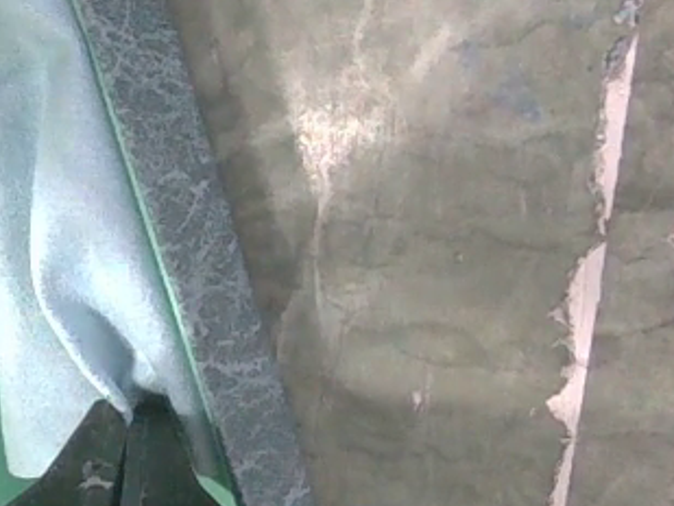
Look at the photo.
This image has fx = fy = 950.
The distance from the camera to the spot at pixel 208,288 comes out to 12.7 centimeters.
Measured point to point, the spot at pixel 587,149 and the spot at pixel 494,190 are 1.1 centimeters apart.
The spot at pixel 498,105 sits 10.8 centimeters from the camera.
The image puts the spot at pixel 494,190 at a depth of 11.1 centimeters.
